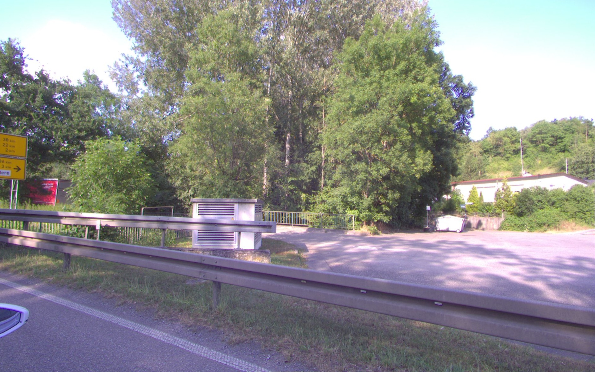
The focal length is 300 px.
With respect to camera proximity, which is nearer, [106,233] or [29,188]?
[106,233]

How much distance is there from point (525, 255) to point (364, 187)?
10.2m

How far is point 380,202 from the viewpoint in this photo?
23990 mm

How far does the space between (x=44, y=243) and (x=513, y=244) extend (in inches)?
784

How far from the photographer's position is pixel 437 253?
12.9 m

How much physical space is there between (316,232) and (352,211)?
9.44 ft

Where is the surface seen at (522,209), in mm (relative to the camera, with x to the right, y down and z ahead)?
(27763, 2091, 37606)

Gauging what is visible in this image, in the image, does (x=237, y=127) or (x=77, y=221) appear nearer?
(x=77, y=221)

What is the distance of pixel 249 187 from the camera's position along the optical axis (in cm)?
1355

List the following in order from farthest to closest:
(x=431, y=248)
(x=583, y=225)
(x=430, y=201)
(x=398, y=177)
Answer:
(x=583, y=225) → (x=430, y=201) → (x=398, y=177) → (x=431, y=248)

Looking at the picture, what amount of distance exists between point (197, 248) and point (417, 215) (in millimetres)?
26768

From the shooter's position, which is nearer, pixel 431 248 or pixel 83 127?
pixel 431 248

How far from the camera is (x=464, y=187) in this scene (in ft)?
190

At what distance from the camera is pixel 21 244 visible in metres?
7.93

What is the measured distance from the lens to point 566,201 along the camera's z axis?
119 feet

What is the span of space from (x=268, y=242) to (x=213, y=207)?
4.37 meters

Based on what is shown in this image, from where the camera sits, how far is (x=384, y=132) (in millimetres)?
20590

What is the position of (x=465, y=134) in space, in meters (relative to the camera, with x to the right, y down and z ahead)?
(15.18, -4.96, 27.59)

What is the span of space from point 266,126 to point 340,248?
21.0ft

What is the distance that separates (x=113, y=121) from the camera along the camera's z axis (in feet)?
98.4

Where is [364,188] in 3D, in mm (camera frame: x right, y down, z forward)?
(4580, -173, 20986)

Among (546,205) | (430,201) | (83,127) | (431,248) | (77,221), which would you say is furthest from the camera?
(546,205)

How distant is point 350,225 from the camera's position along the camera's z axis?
20438 mm
